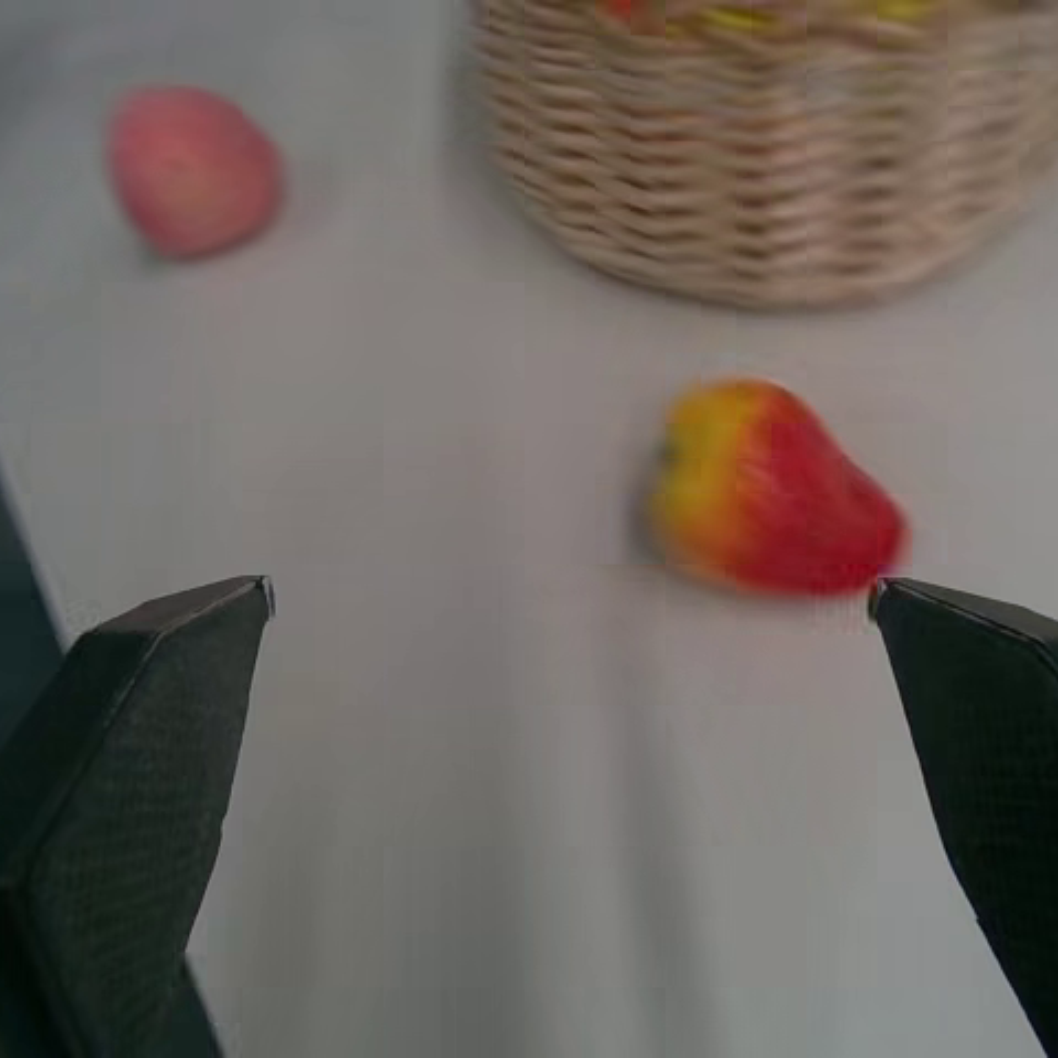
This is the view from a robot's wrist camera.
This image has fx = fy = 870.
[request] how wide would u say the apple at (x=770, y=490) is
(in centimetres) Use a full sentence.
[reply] The width of the apple at (x=770, y=490) is 6.1 centimetres.
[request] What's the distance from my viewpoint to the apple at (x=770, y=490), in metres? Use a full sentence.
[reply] Measured from the camera, the apple at (x=770, y=490) is 0.197 metres away.
